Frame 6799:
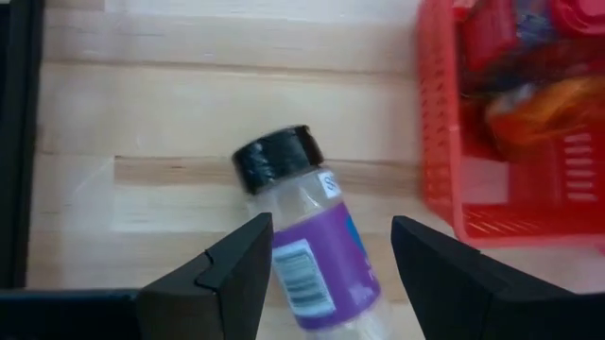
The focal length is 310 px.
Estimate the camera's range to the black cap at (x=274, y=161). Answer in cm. Approx. 14.3 centimetres
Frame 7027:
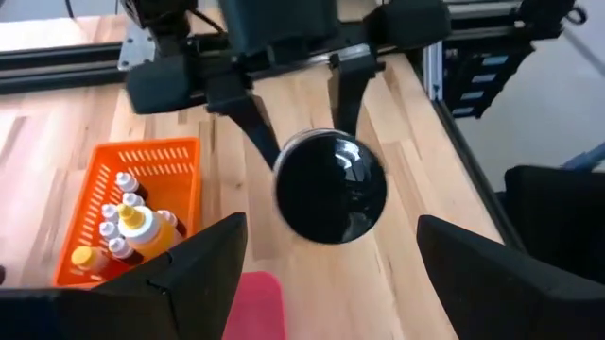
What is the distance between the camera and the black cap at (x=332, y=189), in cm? Approx. 11.7 centimetres
